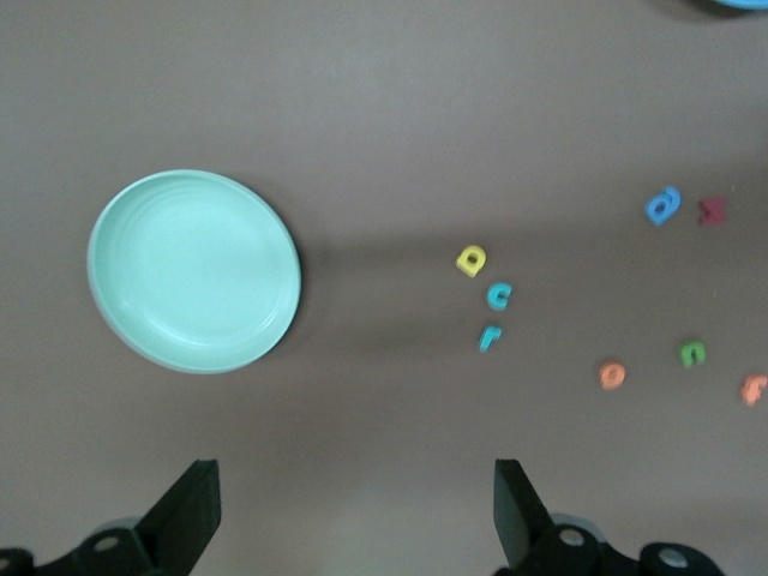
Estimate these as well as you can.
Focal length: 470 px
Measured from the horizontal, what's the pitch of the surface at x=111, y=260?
about 32°
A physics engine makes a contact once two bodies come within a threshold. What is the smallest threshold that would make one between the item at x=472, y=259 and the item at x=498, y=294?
about 2.1cm
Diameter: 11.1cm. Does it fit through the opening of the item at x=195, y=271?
yep
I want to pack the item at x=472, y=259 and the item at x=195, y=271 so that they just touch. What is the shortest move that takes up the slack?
about 15.3cm
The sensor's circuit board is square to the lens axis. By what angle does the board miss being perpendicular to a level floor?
about 74°
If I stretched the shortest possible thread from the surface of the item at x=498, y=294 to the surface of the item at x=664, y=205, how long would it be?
about 14.7cm
